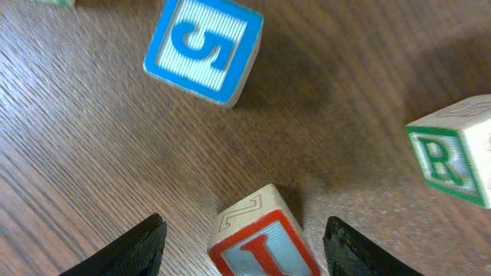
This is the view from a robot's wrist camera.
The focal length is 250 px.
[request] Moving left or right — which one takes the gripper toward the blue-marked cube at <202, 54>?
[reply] left
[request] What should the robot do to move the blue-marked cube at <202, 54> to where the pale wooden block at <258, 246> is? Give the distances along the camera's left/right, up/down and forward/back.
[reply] right 18 millimeters, then down 62 millimeters, then forward 5 millimeters
